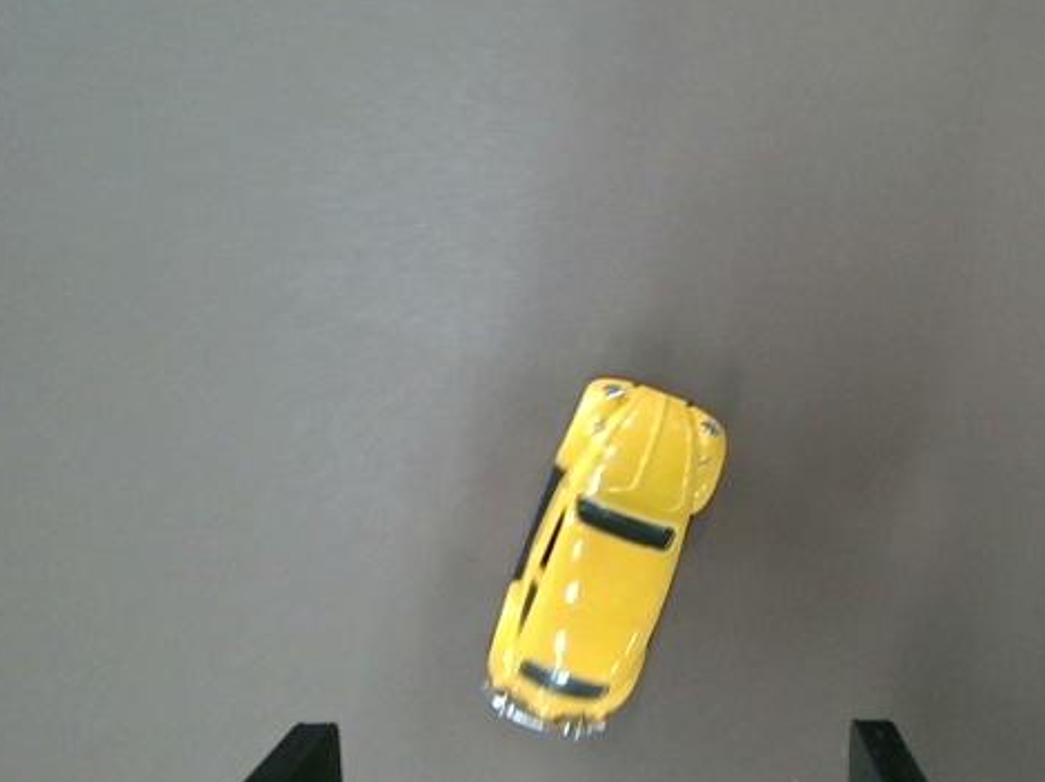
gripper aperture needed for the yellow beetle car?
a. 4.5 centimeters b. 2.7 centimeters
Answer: a
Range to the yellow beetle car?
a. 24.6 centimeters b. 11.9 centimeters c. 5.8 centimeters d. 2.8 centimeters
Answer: a
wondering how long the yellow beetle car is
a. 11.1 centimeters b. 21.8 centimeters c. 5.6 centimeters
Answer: a
